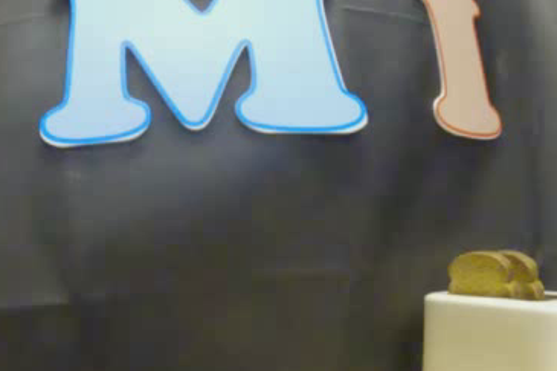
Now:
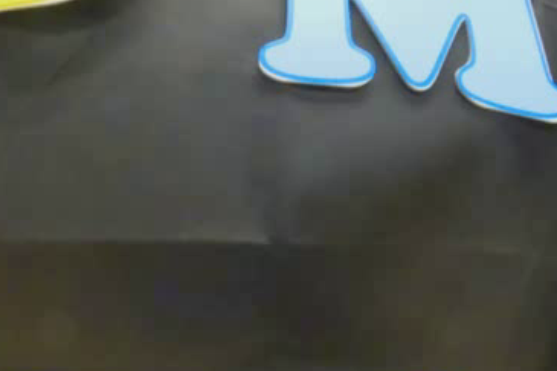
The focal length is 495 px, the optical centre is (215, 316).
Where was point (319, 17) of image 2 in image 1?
[97, 74]
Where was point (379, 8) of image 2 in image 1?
[156, 52]
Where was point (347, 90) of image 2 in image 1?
[125, 143]
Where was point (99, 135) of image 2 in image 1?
out of view
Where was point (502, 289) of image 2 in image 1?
[319, 308]
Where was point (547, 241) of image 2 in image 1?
[362, 253]
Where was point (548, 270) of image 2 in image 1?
[375, 281]
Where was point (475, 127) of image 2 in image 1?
[265, 153]
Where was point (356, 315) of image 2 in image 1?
[166, 355]
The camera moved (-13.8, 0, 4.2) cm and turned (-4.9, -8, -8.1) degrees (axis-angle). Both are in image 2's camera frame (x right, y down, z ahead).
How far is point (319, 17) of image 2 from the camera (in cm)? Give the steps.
In image 1: (97, 74)
Lens distortion: too large to triangulate
Estimated depth ≈ 45.7 cm
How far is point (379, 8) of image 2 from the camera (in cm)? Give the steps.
In image 1: (156, 52)
Lens distortion: too large to triangulate
Estimated depth ≈ 45.1 cm
